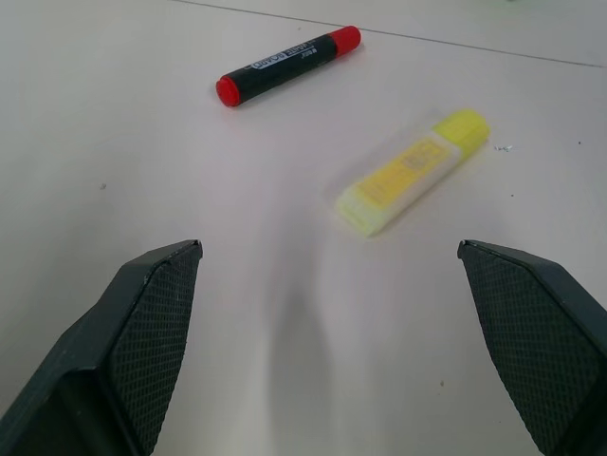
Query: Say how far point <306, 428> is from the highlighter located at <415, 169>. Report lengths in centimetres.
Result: 13.0
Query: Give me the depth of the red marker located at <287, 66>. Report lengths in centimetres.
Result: 23.2
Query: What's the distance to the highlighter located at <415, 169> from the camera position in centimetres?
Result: 18.9
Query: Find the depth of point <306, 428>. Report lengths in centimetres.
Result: 12.1
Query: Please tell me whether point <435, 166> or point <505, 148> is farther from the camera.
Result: point <505, 148>
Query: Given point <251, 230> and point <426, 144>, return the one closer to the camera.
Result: point <251, 230>
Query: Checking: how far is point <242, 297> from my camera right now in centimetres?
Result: 14.7
